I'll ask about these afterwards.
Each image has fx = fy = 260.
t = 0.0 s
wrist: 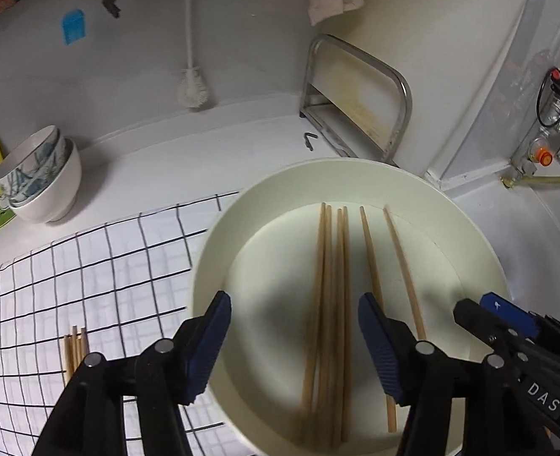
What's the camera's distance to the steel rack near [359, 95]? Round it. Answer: Roughly 0.30 m from the viewpoint.
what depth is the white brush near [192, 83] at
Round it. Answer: About 0.32 m.
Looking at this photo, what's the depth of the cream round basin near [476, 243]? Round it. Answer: 0.22 m, roughly.
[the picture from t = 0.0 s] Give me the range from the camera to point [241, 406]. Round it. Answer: It's 0.16 m away.
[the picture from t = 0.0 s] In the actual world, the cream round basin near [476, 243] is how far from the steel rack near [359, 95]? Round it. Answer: Straight line: 0.23 m.
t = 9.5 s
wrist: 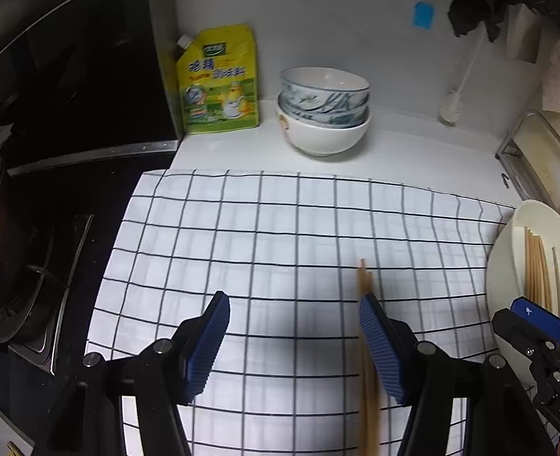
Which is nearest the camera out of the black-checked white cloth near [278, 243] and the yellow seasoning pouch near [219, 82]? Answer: the black-checked white cloth
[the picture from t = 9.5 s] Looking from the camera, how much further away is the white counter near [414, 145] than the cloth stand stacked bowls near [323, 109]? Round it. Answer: The white counter near [414, 145] is 0.13 m farther back.
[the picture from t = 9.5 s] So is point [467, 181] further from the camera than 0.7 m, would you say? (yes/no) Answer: no
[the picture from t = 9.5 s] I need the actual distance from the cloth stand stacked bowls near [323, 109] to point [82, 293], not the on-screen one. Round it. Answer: I get 0.37 m.
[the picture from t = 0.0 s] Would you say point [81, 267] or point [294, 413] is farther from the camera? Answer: Looks like point [81, 267].
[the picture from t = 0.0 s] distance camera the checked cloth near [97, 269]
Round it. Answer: 0.24 m or so.
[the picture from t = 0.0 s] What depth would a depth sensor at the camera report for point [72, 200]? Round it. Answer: That's 0.29 m.
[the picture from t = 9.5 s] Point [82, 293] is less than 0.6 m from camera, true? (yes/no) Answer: yes
